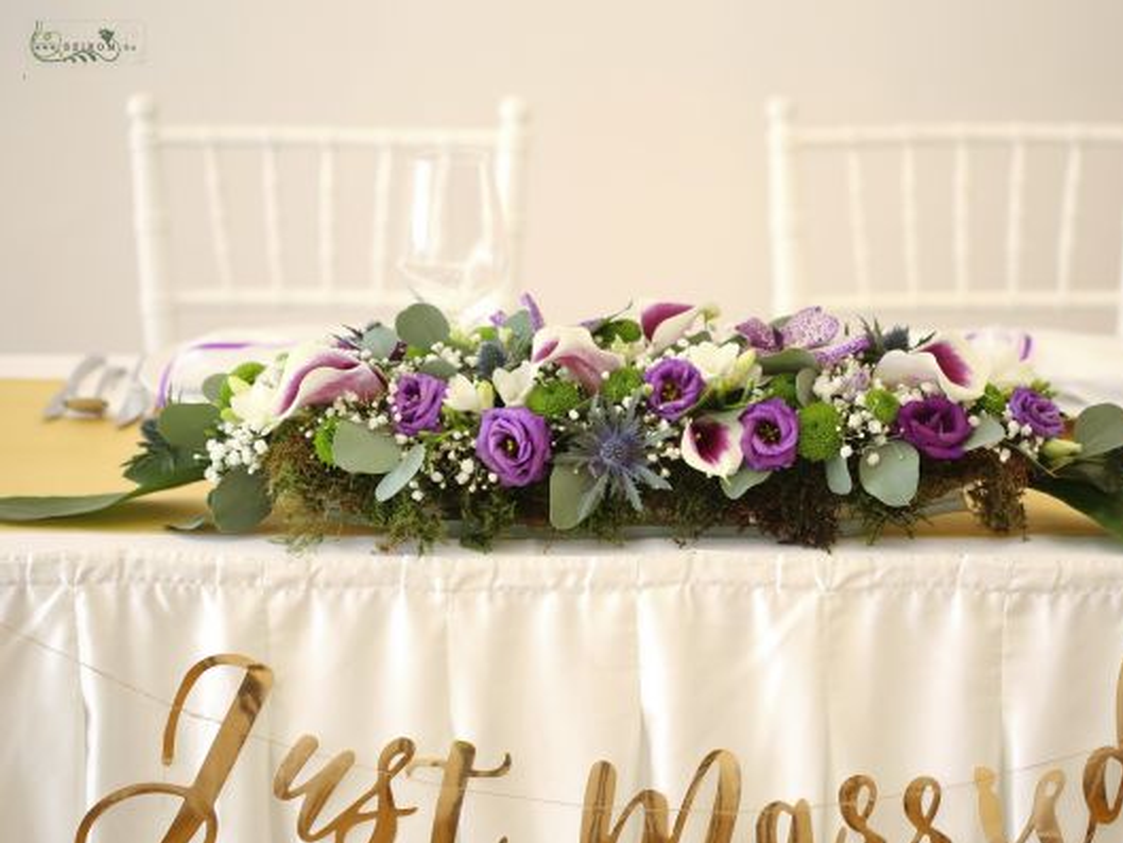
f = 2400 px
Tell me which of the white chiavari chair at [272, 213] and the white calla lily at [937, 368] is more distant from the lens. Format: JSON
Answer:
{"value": "white chiavari chair"}
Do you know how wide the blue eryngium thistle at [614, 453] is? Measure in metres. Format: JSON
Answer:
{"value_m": 0.06}
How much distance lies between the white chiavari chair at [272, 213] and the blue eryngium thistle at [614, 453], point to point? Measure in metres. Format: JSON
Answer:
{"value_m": 1.19}
